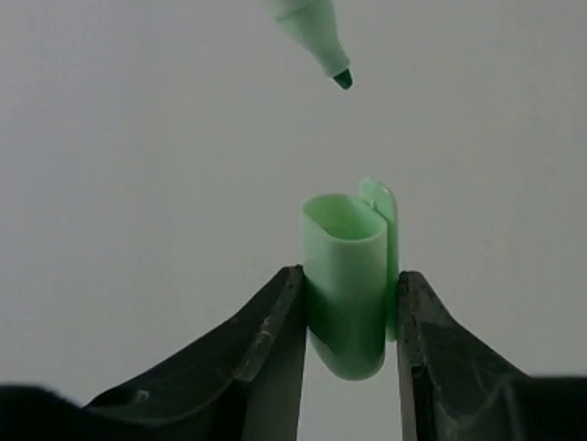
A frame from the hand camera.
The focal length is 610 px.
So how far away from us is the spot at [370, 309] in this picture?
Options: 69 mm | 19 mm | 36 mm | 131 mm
131 mm
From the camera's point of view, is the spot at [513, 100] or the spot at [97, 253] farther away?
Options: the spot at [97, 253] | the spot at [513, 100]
the spot at [97, 253]
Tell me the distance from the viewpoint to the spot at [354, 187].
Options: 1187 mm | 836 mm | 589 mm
589 mm
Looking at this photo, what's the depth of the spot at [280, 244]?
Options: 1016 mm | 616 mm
616 mm
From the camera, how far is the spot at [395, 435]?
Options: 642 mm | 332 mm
642 mm
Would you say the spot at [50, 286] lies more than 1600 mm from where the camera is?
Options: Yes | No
No
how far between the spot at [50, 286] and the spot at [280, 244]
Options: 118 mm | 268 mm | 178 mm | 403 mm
268 mm
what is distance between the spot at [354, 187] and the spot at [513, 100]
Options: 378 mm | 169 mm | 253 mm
169 mm
